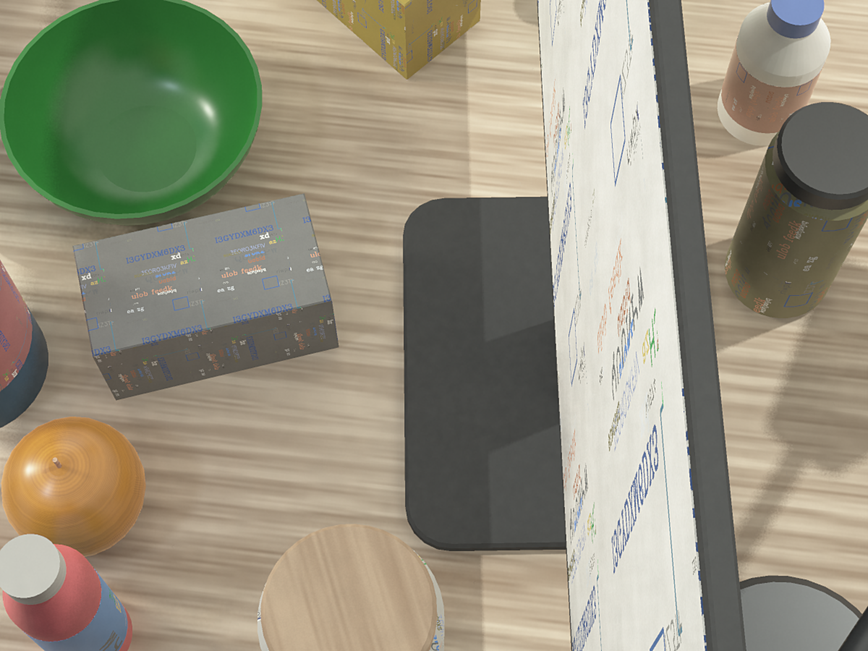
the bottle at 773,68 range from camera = 87.6cm
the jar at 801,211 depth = 78.3cm
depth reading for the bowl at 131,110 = 95.5cm
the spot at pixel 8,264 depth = 91.5cm
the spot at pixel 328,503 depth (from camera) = 85.3cm
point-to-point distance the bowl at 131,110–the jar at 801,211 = 42.5cm
